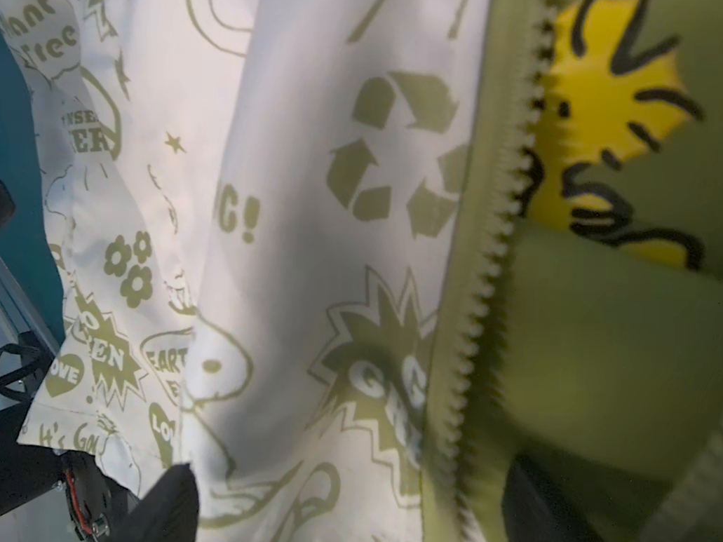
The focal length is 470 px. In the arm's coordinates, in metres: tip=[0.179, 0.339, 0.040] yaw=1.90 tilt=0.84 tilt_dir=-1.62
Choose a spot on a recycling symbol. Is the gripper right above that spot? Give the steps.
Recycling symbol: pixel (399, 150)
Going straight down, the gripper lands at: (396, 437)
Offset right in the image ~ 0.008 m
Offset up in the image ~ 0.062 m
Image right, in the arm's axes = (cos(yaw), sin(yaw)) = (cos(1.90), sin(1.90)) = (-0.323, 0.946)
Image up, in the arm's axes = (-sin(yaw), cos(yaw)) = (-0.946, -0.323)
Move = offset right * image right + offset up * image up = 0.008 * (-0.323, 0.946) + 0.062 * (-0.946, -0.323) = (-0.061, -0.012) m
New position = tip + move = (0.179, 0.339) + (-0.061, -0.012) = (0.118, 0.327) m
Length of the move = sqrt((-0.061)**2 + (-0.012)**2) = 0.062 m
Lined up (within 0.02 m)? 0.062 >= 0.02, so no
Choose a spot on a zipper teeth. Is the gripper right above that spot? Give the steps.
Zipper teeth: pixel (487, 295)
Going straight down, the gripper lands at: (396, 437)
Offset right in the image ~ 0.021 m
Offset up in the image ~ 0.037 m
Image right, in the arm's axes = (cos(yaw), sin(yaw)) = (cos(1.90), sin(1.90)) = (-0.323, 0.946)
Image up, in the arm's axes = (-sin(yaw), cos(yaw)) = (-0.946, -0.323)
Move = offset right * image right + offset up * image up = 0.021 * (-0.323, 0.946) + 0.037 * (-0.946, -0.323) = (-0.042, 0.008) m
New position = tip + move = (0.179, 0.339) + (-0.042, 0.008) = (0.137, 0.347) m
Length of the move = sqrt((-0.042)**2 + 0.008**2) = 0.043 m
Lined up (within 0.02 m)? 0.043 >= 0.02, so no
